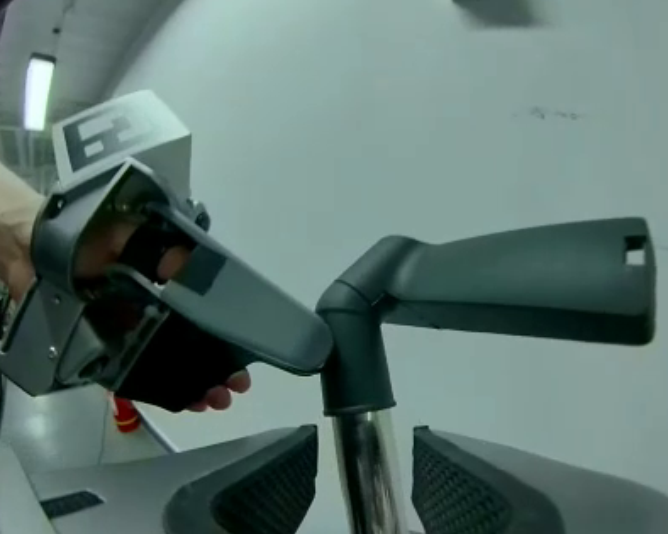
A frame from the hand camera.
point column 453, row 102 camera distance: 29 centimetres.
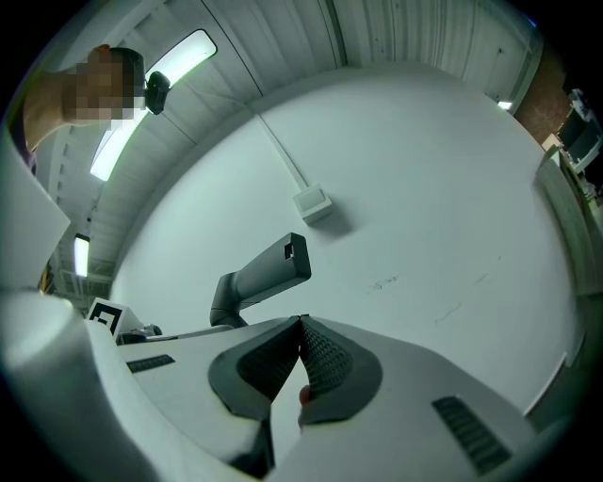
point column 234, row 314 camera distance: 15 centimetres.
